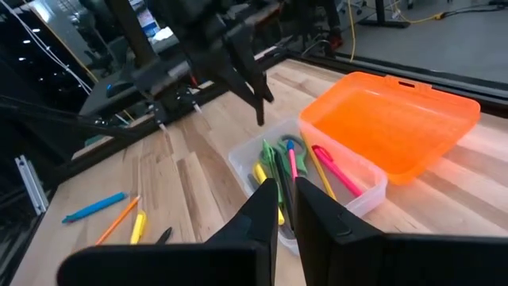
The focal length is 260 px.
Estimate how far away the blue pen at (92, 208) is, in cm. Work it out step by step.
Real span ≈ 13.8 cm
Edge pixels: (62, 222), (125, 194)
Span in the image = √((125 - 62)² + (222 - 194)²) = 69 px
Distance from the camera = focal length · real span / span in the image = 260 · 13.8 / 69 = 52.0 cm
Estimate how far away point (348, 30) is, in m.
3.544
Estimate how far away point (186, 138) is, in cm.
60.3
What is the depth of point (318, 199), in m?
0.080
